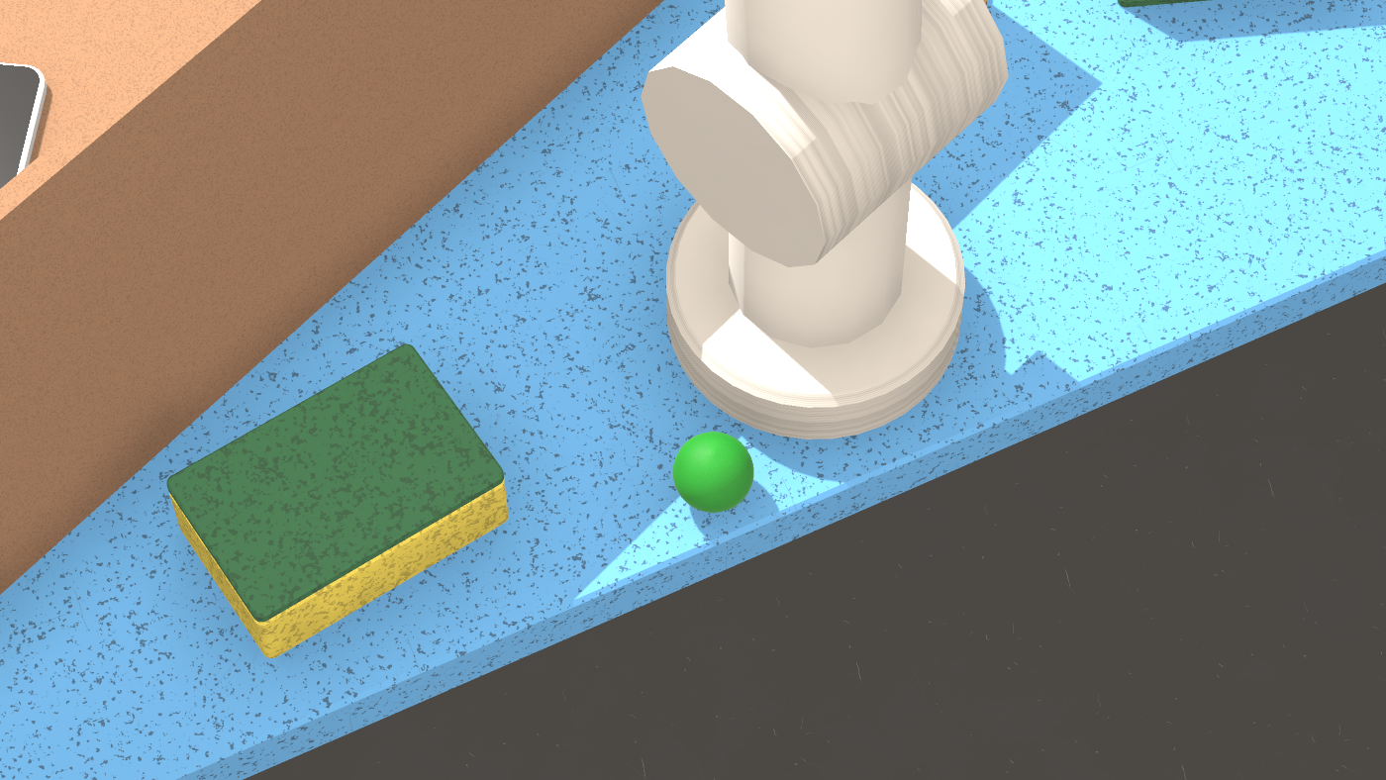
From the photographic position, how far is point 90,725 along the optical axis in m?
1.34

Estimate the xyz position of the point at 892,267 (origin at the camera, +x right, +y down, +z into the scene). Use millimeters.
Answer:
(80, -49, 1356)

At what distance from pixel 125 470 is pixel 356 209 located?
144mm

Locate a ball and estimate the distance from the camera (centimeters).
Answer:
(713, 472), 135.6 centimeters

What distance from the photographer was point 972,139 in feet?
4.83

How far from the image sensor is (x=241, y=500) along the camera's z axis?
52.76 inches

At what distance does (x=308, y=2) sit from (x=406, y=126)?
0.13 meters

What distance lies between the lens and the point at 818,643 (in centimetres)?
237.2

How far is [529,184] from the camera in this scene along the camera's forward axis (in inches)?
57.50

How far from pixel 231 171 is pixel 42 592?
0.20 metres

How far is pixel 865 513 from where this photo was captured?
95.35 inches

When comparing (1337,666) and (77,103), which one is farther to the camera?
(1337,666)

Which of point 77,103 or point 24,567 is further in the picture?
point 77,103

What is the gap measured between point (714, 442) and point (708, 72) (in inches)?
7.48

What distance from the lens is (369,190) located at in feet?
4.59

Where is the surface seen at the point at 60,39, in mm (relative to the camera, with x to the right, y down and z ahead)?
(-280, -155, 1496)

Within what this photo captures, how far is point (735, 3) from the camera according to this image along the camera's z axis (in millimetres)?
1209

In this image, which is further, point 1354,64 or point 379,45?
point 1354,64
